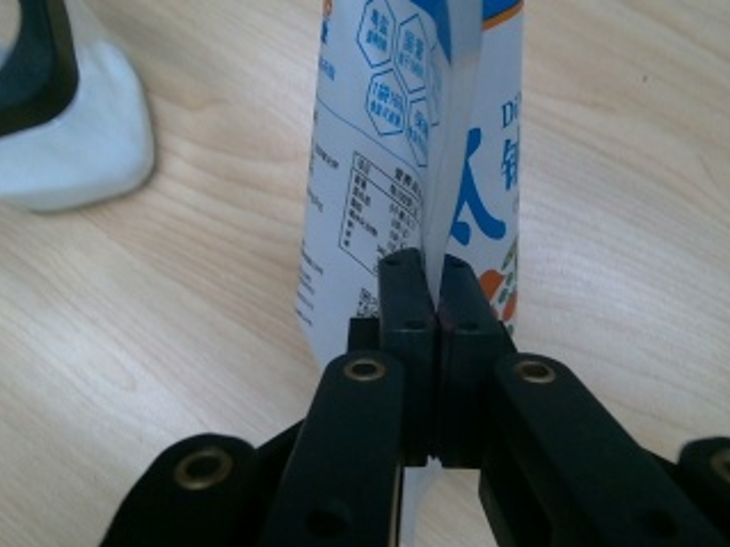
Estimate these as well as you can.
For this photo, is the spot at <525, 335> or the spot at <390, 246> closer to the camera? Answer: spot at <390, 246>
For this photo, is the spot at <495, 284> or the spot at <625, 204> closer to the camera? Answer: spot at <495, 284>
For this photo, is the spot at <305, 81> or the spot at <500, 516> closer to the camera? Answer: spot at <500, 516>
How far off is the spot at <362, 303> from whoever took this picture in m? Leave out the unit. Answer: 0.148
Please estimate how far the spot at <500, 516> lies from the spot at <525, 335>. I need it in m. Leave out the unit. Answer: 0.153
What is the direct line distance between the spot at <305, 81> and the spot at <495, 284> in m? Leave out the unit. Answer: 0.156
